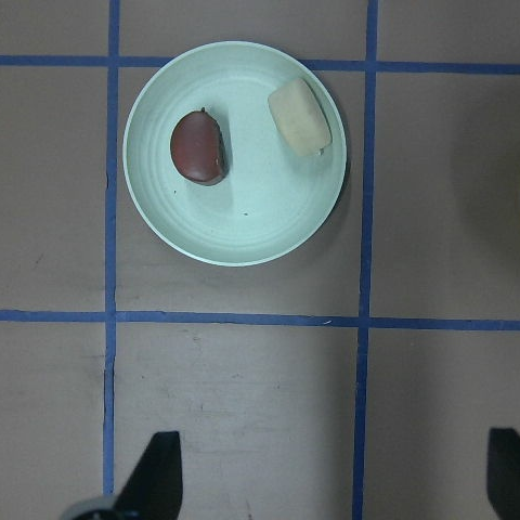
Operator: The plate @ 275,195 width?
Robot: around 20.1 centimeters
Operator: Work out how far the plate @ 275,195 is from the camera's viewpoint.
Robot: around 47.1 centimeters
